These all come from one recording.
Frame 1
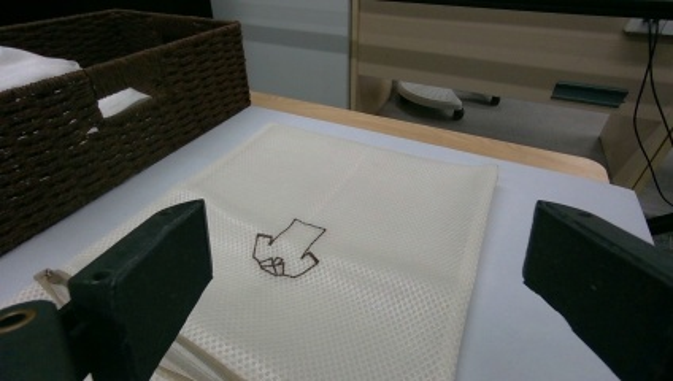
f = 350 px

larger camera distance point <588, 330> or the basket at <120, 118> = basket at <120, 118>
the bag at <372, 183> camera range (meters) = 0.36
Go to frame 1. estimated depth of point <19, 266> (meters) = 0.28
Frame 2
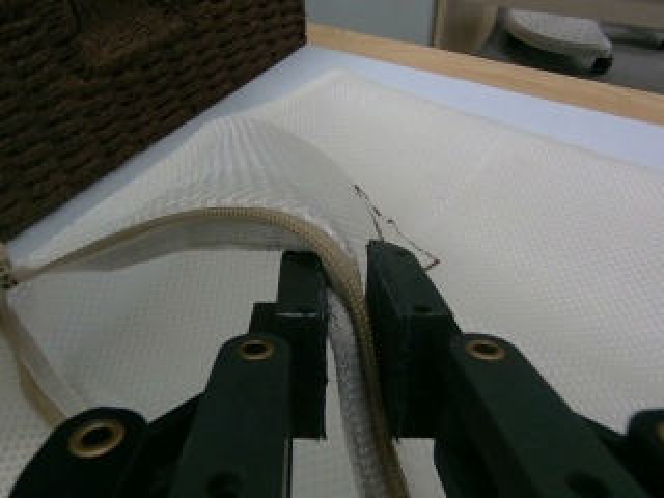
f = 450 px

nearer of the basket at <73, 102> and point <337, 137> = basket at <73, 102>
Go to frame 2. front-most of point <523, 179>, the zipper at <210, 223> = zipper at <210, 223>
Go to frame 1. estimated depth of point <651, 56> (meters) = 1.03
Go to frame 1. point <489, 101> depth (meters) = 1.94
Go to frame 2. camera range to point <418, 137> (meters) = 0.32
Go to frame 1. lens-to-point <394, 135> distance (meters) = 0.45
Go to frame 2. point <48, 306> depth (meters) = 0.22
